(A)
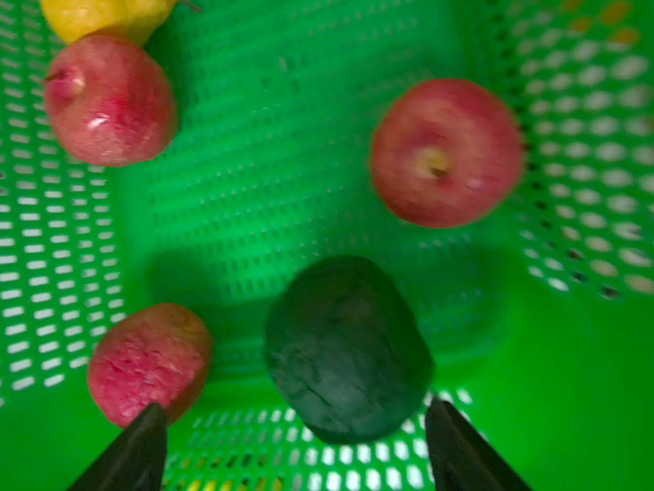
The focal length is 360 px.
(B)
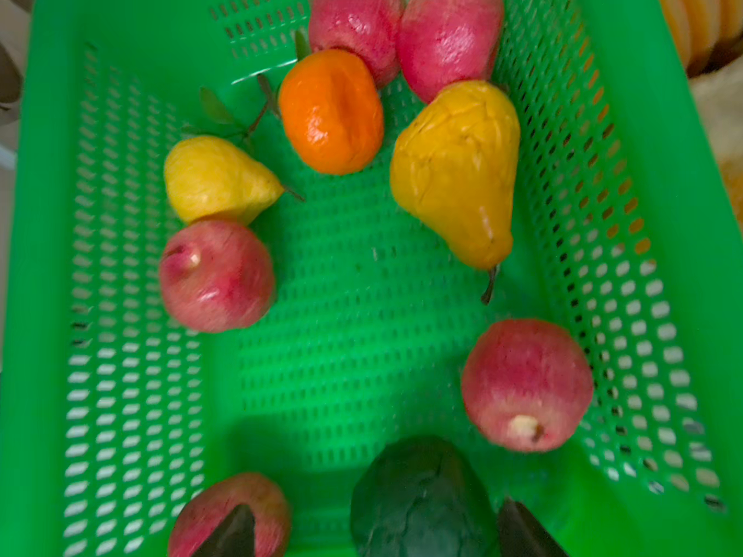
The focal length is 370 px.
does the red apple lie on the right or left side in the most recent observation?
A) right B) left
B
